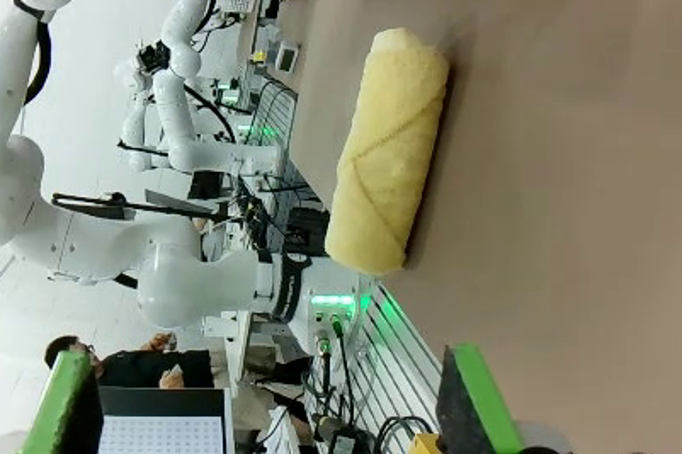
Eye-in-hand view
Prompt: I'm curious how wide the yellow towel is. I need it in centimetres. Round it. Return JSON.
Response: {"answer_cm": 8}

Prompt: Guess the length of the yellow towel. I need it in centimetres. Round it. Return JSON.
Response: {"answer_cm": 23}

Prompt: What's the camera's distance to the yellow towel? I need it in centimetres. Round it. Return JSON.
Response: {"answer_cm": 54}

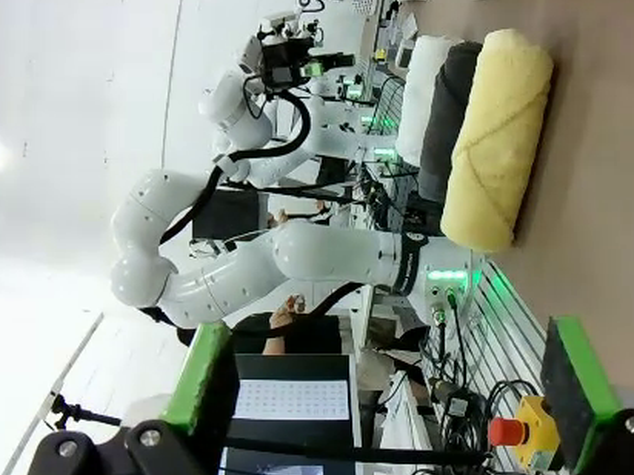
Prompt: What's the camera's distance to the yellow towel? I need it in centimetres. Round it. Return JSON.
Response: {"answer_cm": 54}

